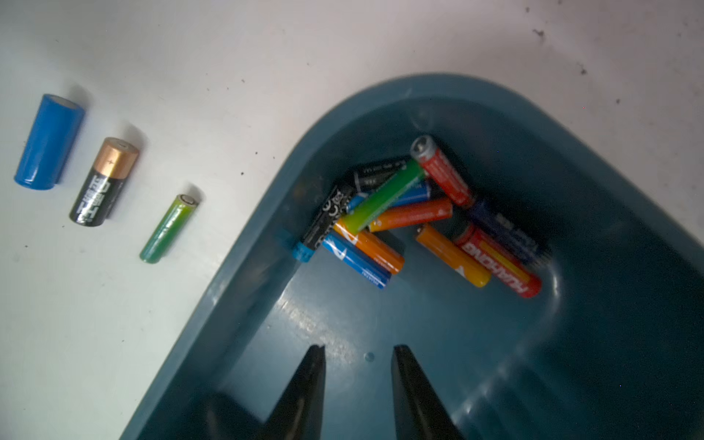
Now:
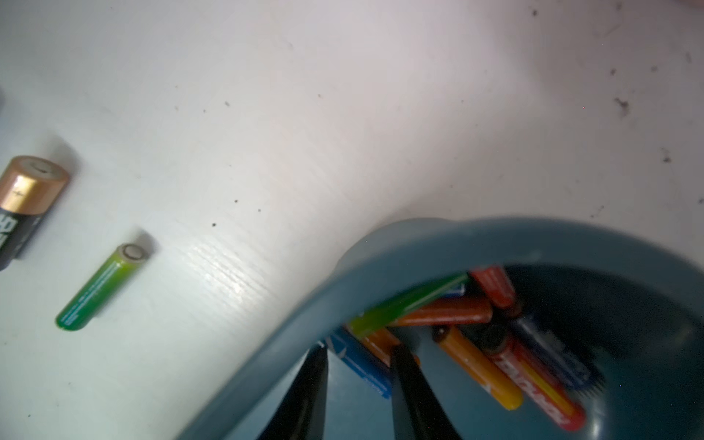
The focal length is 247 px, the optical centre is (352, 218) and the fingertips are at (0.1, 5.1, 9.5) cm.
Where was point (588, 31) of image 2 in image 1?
out of view
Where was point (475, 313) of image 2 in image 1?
[439, 208]
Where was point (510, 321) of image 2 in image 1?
[469, 212]
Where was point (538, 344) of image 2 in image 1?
[493, 227]
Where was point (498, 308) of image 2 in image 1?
[457, 204]
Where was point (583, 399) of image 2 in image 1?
[537, 269]
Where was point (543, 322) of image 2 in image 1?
[493, 208]
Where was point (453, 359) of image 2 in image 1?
[430, 249]
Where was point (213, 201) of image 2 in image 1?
[239, 154]
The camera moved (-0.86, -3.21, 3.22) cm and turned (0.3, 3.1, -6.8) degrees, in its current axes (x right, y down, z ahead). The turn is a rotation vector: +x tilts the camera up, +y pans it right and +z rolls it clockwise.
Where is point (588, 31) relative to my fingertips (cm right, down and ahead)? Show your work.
Match in image 1: out of view, so can't triangulate
Depth by eye ≈ 8.5 cm
Right of the camera ≈ 8.2 cm
Down from the camera ≈ -6.1 cm
Offset = (right, down, depth) - fingertips = (8.2, -6.1, 8.5) - (0.1, 5.1, 9.5) = (8.1, -11.2, -1.0) cm
Between the fingers? no
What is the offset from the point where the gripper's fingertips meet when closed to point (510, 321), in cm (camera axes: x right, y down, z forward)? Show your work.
Match in image 1: (469, 212)
Lens distortion: small
Corrected for the turn = (469, 212) rotated by (-0.3, -3.1, 6.8) degrees = (453, 226)
Shift in y = 226 - 321 = -95 px
Pixels from centre = 226 - 218 = 8 px
Depth = (focal length × move down - pixels from centre × move ahead) / shift = (247 × (-3.21) - 8 × 3.22) / (-95) = (-792.87 - 25.76) / (-95) = -818.63 / (-95) = 8.6 cm
Right of the camera ≈ 5.5 cm
Down from the camera ≈ 3.3 cm
Offset = (right, down, depth) - fingertips = (5.5, 3.3, 8.6) - (0.1, 5.1, 9.5) = (5.4, -1.8, -0.9) cm
Between the fingers? no
